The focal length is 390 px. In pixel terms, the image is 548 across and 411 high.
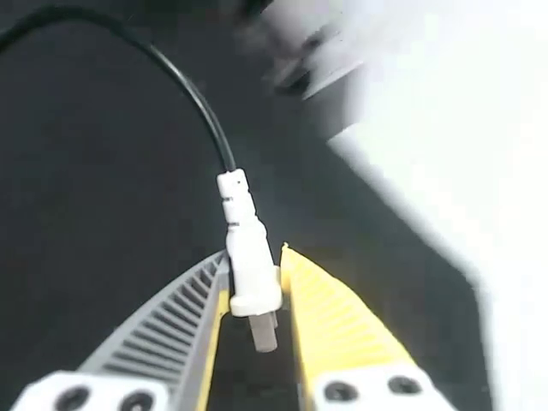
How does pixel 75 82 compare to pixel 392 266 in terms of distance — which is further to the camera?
pixel 392 266

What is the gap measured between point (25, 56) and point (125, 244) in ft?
0.490

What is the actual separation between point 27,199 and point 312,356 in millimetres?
220

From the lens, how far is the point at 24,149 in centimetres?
24.8

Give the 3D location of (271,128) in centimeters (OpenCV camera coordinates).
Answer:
(0.8, -8.7, 46.6)

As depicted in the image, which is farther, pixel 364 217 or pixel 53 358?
pixel 364 217

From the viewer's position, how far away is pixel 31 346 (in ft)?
0.686

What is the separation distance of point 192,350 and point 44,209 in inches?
7.88

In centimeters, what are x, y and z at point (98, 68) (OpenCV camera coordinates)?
(-13.4, -10.7, 31.7)

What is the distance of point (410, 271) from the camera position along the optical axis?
1.947 ft

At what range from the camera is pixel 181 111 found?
36.5 cm

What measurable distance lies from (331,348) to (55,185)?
0.750ft

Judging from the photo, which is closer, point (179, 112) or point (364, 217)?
point (179, 112)

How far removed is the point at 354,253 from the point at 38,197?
0.367 m

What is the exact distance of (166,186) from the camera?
31.9cm

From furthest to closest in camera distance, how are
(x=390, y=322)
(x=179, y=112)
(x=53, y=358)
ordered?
1. (x=390, y=322)
2. (x=179, y=112)
3. (x=53, y=358)

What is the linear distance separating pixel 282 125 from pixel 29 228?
1.052 ft

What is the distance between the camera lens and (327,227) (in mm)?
476

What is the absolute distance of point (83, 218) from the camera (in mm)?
258

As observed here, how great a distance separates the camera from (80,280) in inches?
9.52

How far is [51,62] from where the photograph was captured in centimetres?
28.7

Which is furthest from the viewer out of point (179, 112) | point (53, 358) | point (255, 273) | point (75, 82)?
point (179, 112)

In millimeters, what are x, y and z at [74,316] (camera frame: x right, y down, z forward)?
(-113, 68, 231)
